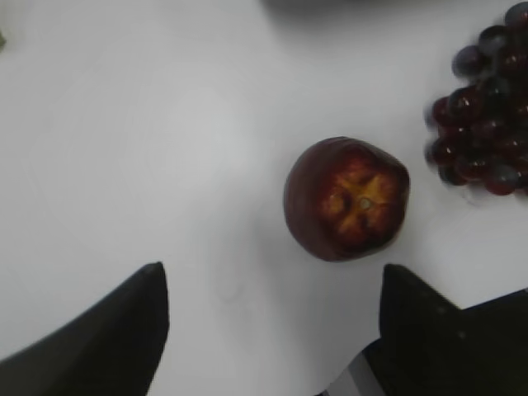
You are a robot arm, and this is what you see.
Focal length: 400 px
the apple @ (346, 199) left/right of gripper: Right.
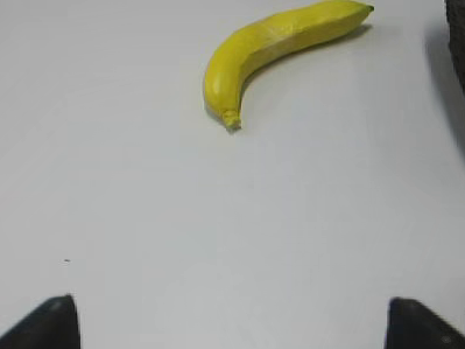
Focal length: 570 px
the banana @ (275, 46) left/right of gripper: Right.
